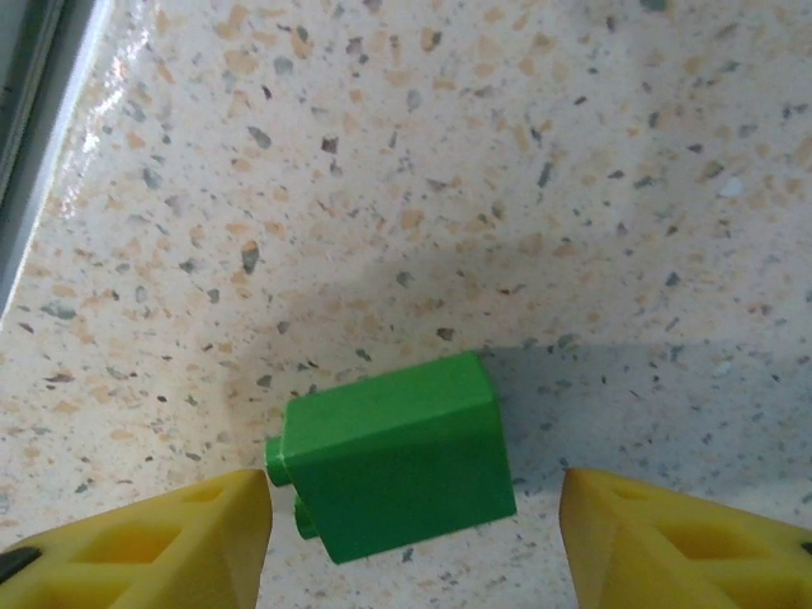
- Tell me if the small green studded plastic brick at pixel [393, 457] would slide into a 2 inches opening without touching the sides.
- yes
